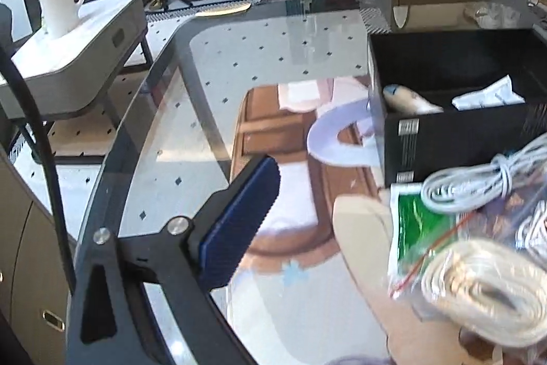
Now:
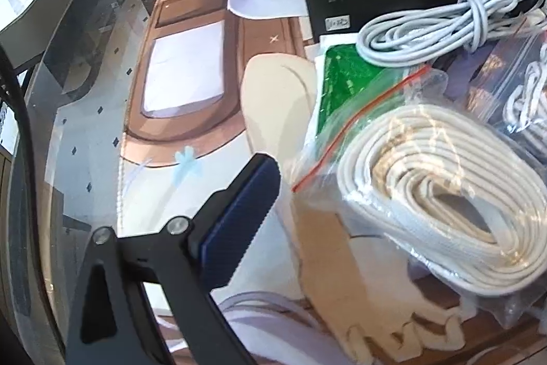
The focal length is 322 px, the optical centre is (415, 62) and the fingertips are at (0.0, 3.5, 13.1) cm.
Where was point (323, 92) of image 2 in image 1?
[399, 228]
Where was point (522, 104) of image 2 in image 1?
[528, 230]
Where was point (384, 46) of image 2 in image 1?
[442, 199]
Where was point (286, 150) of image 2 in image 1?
[375, 268]
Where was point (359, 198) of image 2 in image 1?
[436, 298]
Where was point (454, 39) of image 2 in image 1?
[490, 194]
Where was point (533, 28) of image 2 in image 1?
[544, 176]
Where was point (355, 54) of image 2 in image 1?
[420, 202]
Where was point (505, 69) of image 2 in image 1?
[522, 206]
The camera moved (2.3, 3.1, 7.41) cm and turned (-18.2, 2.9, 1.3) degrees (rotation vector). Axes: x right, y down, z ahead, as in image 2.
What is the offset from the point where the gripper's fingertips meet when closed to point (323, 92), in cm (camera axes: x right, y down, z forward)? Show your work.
Same point in image 1: (399, 228)
Lens distortion: significant, but it mostly cancels in the depth
Without the rotation = (399, 228) rotated by (18.2, -2.9, -1.3) degrees = (387, 114)
Parallax in x = 387 - 323 = 64 px
Pixels from centre = 387 - 415 = -28 px
Depth = (focal length * move right - pixels from centre * move ahead) / parallax = (322 * 2.3 - (-28) * 7.41) / 64 = (740.6 - (-207.48)) / 64 = 948.08 / 64 = 14.8 cm
Right of the camera = (x - centre x) * depth / focal length = (323 - 415) * 14.8 / 322 = -4.2 cm
Down from the camera = (y - centre y) * depth / focal length = (92 - 62) * 14.8 / 322 = 1.4 cm
From the fingertips = (right, down, depth) - fingertips = (-4.2, 1.4, 14.8) - (0.0, 3.5, 13.1) = (-4.2, -2.1, 1.7) cm
If I closed now, would that point be between the fingertips? no
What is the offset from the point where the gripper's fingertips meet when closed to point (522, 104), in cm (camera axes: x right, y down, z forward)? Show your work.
Same point in image 1: (528, 230)
Lens distortion: too large to triangulate
Estimated depth ≈ 13.2 cm
Right of the camera ≈ 4.6 cm
Down from the camera ≈ 1.8 cm
From the fingertips = (right, down, depth) - fingertips = (4.6, 1.8, 13.2) - (0.0, 3.5, 13.1) = (4.6, -1.7, 0.1) cm
If I closed now, would that point be between the fingertips? maybe
